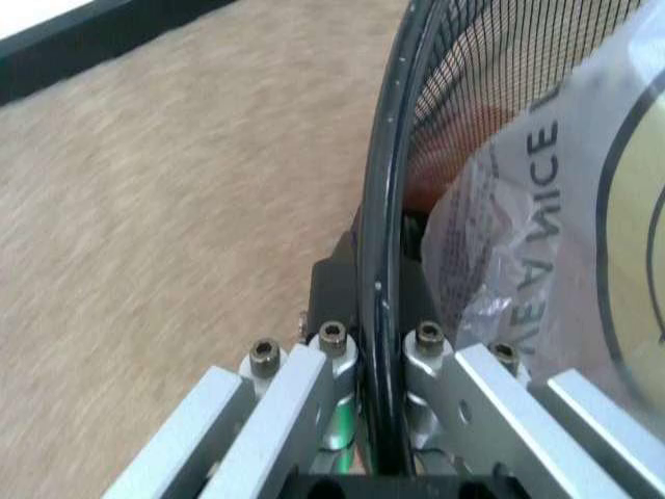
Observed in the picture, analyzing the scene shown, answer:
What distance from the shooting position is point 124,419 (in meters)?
0.30

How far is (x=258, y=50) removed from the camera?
352mm

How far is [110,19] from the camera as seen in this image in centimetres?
30.1

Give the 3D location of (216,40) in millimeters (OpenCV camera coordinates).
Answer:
(-117, -165, 347)

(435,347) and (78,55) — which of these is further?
(78,55)

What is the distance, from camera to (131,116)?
0.33m

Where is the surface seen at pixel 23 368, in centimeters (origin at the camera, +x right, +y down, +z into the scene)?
(-27.2, 7.6, 29.9)

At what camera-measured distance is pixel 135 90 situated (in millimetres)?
332

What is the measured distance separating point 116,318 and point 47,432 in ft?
0.30

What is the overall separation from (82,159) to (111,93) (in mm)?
56

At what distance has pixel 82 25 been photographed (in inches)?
11.63

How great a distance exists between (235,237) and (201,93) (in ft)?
0.38

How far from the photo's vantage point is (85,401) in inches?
11.91

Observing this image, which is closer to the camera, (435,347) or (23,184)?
(435,347)

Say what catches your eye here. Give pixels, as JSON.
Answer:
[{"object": "bag", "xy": [550, 208]}]

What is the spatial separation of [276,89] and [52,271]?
249 millimetres

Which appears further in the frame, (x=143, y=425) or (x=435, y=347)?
(x=143, y=425)

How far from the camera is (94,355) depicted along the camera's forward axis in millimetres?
307
